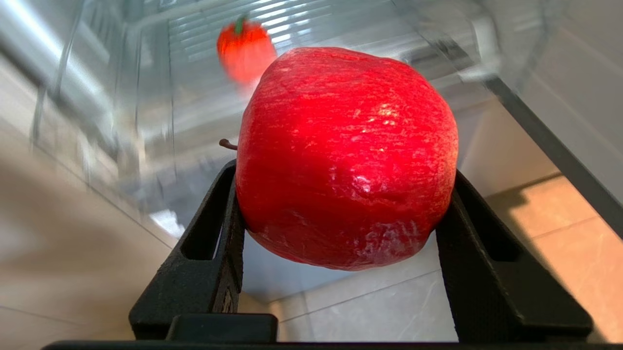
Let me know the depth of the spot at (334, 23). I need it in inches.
18.1 in.
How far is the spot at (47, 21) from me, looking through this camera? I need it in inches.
13.6 in.
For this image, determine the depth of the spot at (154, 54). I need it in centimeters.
46.5 cm.
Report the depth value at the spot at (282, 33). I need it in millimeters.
461 mm.
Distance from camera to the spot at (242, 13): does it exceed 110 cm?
No.
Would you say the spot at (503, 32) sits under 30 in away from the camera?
Yes.
